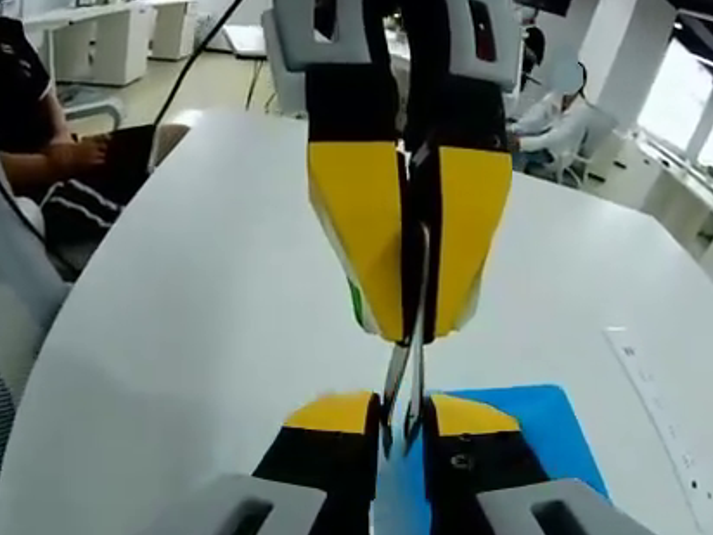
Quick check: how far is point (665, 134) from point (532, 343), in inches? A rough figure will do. 215
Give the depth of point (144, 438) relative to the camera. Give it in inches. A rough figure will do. 8
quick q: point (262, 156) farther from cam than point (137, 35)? no
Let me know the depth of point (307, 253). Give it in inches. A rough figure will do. 15
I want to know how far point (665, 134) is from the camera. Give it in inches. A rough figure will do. 136
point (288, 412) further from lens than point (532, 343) no
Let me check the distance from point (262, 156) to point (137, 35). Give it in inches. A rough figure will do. 123
